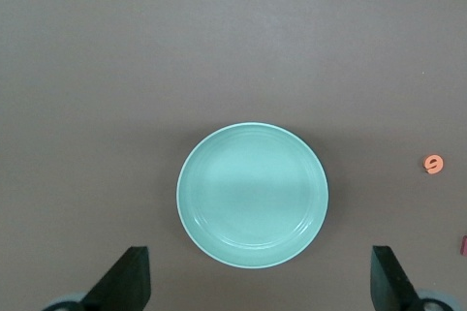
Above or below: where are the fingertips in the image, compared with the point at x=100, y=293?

above

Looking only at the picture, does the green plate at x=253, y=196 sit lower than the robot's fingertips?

no

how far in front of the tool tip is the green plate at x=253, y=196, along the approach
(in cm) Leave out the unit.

34

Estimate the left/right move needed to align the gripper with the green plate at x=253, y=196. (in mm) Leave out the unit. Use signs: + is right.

-34

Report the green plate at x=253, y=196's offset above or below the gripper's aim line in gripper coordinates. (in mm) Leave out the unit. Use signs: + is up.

-83

